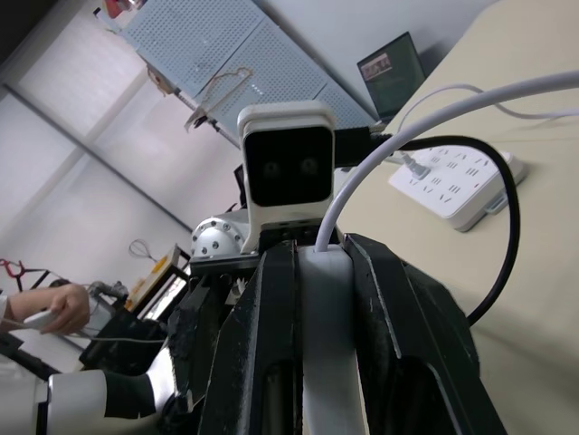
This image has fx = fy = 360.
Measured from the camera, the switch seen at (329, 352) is 8.5 centimetres away.
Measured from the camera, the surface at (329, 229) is 9.5 centimetres away.
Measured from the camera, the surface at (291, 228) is 18.5 centimetres away.
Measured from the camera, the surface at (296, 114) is 15.4 centimetres away.
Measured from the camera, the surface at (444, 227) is 37.0 centimetres away.
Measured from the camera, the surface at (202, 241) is 29.2 centimetres away.
